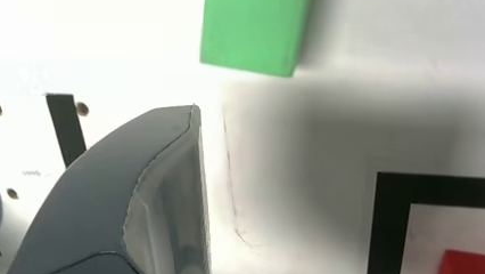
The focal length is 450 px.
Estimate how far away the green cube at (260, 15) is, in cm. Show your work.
Actual span: about 3.9 cm
Edge pixels: (205, 8), (305, 21)
Span in the image = sqrt((305 - 205)^2 + (21 - 8)^2) = 101 px
Distance = focal length * actual span / span in the image = 450 * 3.9 / 101 = 17.4 cm
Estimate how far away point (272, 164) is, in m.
0.247
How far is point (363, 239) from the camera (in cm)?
25.2
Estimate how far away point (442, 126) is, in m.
0.210
